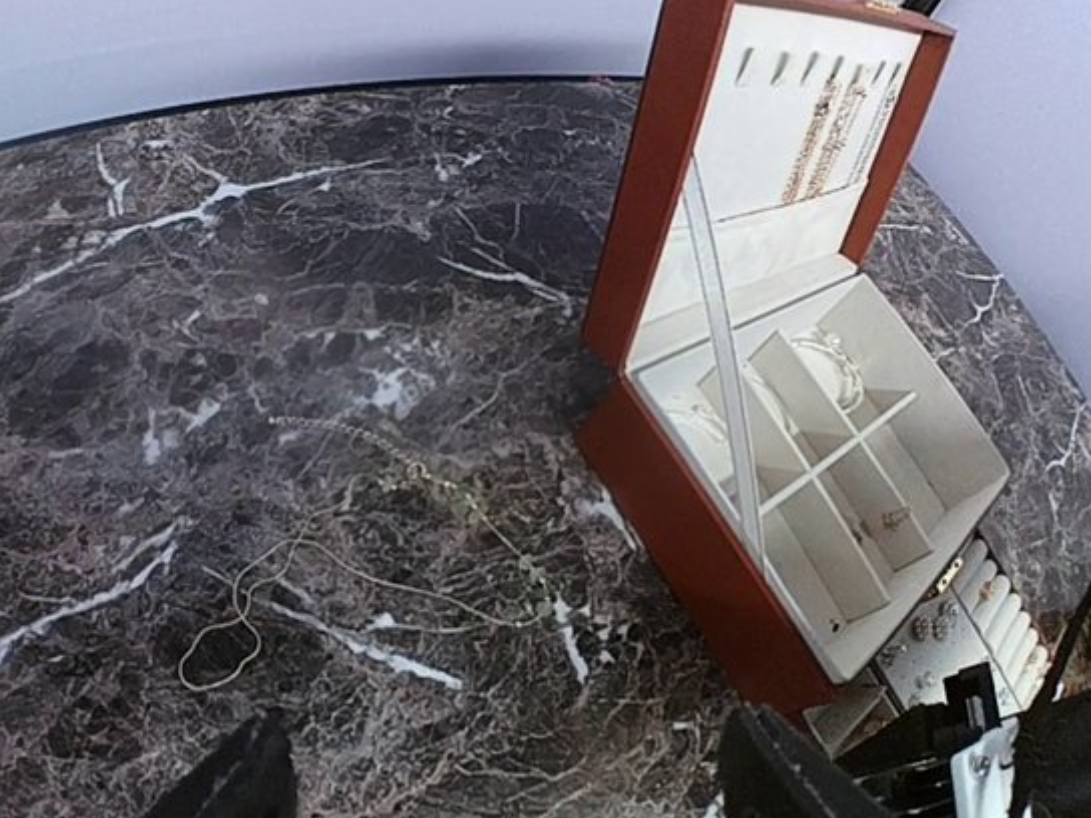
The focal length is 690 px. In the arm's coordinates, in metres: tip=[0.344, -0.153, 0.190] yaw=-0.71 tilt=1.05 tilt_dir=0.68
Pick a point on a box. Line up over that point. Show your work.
Box: pixel (799, 466)
Where the gripper would land: (372, 782)
Error right in the image ≈ 0.205 m
Error up in the image ≈ 0.146 m
Image right, in the arm's axes = (cos(yaw), sin(yaw)) = (cos(-0.71), sin(-0.71)) = (0.758, -0.652)
Image up, in the arm's axes = (-sin(yaw), cos(yaw)) = (0.652, 0.758)
Move = error right × image right + error up × image up = 0.205 × (0.758, -0.652) + 0.146 × (0.652, 0.758) = (0.251, -0.023) m
New position = tip + move = (0.344, -0.153) + (0.251, -0.023) = (0.595, -0.176) m
Distance to move = √(0.251² + (-0.023)²) = 0.252 m
Lined up already (within 0.02 m)? 0.252 ≥ 0.02, so no
